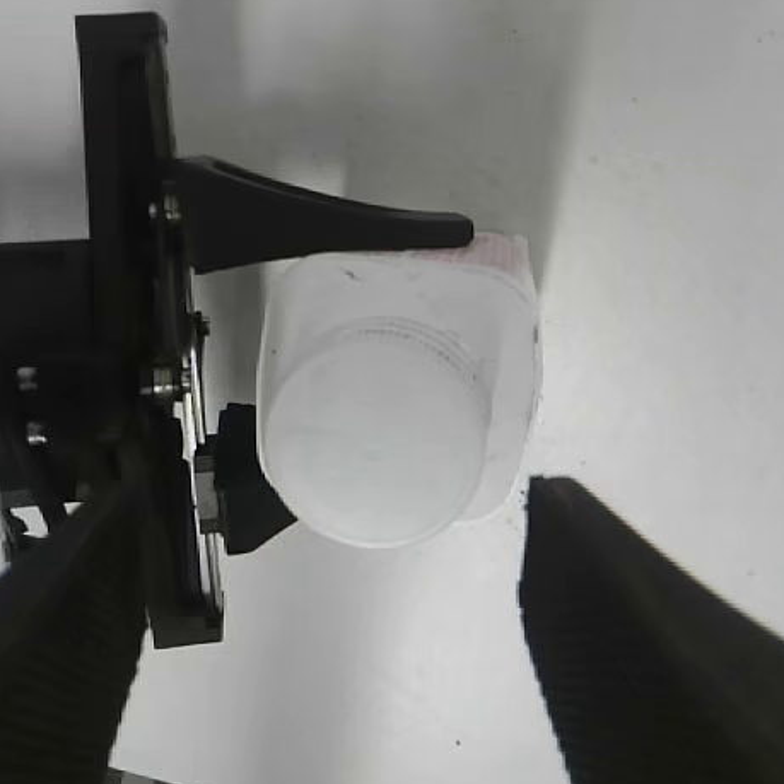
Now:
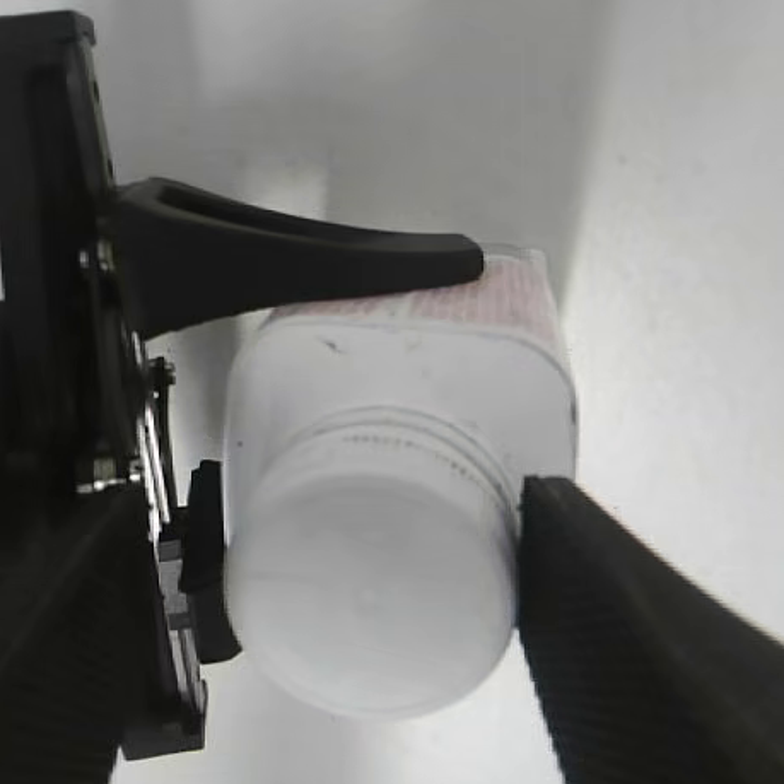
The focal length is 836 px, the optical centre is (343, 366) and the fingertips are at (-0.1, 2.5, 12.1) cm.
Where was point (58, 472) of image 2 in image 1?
[126, 376]
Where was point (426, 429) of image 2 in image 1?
[420, 331]
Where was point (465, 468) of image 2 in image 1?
[449, 357]
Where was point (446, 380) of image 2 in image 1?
[438, 302]
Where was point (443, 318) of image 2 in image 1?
[437, 259]
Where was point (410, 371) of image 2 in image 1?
[410, 294]
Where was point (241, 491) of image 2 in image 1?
[274, 384]
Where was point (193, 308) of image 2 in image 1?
[240, 252]
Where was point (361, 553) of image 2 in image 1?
[369, 410]
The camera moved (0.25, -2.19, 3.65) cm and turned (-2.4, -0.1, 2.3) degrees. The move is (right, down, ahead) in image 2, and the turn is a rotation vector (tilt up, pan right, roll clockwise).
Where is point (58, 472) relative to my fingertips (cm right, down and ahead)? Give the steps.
Same point in image 1: (126, 376)
Lens distortion: small
With the camera's turn undone = (126, 376) rotated by (2.4, 0.1, -2.3) degrees = (127, 350)
Parallax in y = 350 - 472 = -122 px
Pixels from centre = 350 - 366 = -16 px
Depth = (focal length × move down - pixels from centre × move ahead) / parallax = (836 × (-2.19) - (-16) × 3.65) / (-122) = (-1830.84 - (-58.4)) / (-122) = -1772.44 / (-122) = 14.5 cm
Right of the camera = (x - centre x) × depth / focal length = (58 - 343) × 14.5 / 836 = -4.9 cm
Down from the camera = (y - centre y) × depth / focal length = (472 - 366) × 14.5 / 836 = 1.8 cm
Offset = (right, down, depth) - fingertips = (-4.9, 1.8, 14.5) - (-0.1, 2.5, 12.1) = (-4.8, -0.7, 2.4) cm
Is that point where the fingertips would close? no
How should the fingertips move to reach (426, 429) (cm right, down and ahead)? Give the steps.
Same point in image 1: (420, 331)
Lens distortion: small
With the camera's turn undone = (420, 331) rotated by (2.4, 0.1, -2.3) degrees = (420, 293)
Parallax in y = 293 - 429 = -136 px
Pixels from centre = 293 - 366 = -73 px
Depth = (focal length × move down - pixels from centre × move ahead) / parallax = (836 × (-2.19) - (-73) × 3.65) / (-136) = (-1830.84 - (-266.45)) / (-136) = -1564.39 / (-136) = 11.5 cm
Right of the camera = (x - centre x) × depth / focal length = (426 - 343) × 11.5 / 836 = 1.1 cm
Down from the camera = (y - centre y) × depth / focal length = (429 - 366) × 11.5 / 836 = 0.9 cm
Offset = (right, down, depth) - fingertips = (1.1, 0.9, 11.5) - (-0.1, 2.5, 12.1) = (1.2, -1.6, -0.6) cm
Is that point where the fingertips would close? maybe
